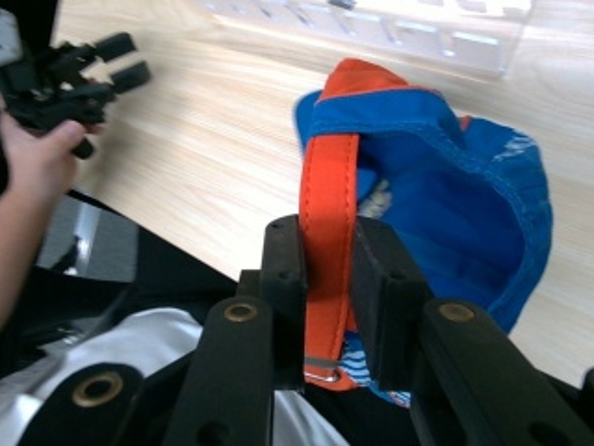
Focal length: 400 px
The z-distance from the camera to point (x=212, y=214) is 42.5cm.
Of point (x=93, y=62) and point (x=431, y=34), the one sitting further away is point (x=93, y=62).
Point (x=167, y=259) lies at roughly 53.8cm from the camera.
